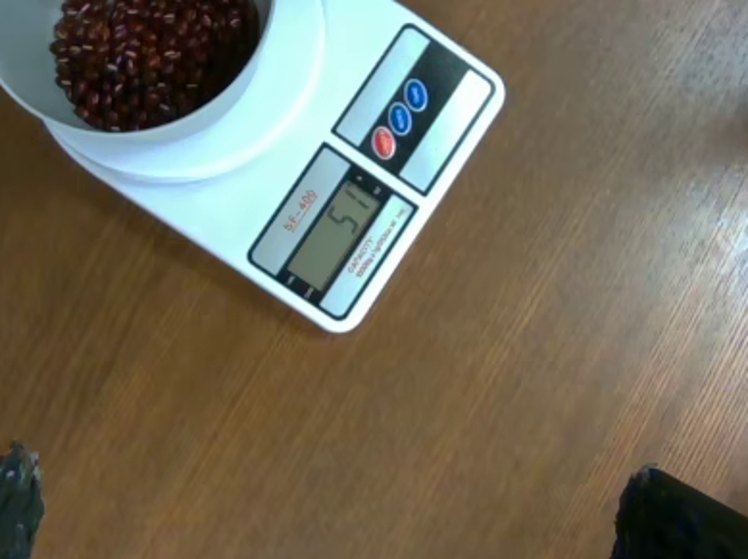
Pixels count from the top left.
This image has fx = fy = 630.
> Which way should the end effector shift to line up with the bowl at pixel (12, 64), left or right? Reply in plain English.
For alignment with the bowl at pixel (12, 64), the direction of travel is left.
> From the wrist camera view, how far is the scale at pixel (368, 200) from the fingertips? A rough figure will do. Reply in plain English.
The gap from the gripper tips to the scale at pixel (368, 200) is around 22 centimeters.
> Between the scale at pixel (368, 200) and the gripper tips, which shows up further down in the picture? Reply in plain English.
The gripper tips are further down in the picture.
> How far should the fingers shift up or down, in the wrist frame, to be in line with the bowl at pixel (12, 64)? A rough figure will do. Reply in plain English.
In the gripper's own frame, the bowl at pixel (12, 64)'s up/down displacement from the approach line is 4 centimeters up.
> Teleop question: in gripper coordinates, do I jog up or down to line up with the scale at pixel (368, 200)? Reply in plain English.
In the gripper's own frame, the vertical direction toward the scale at pixel (368, 200) is down.
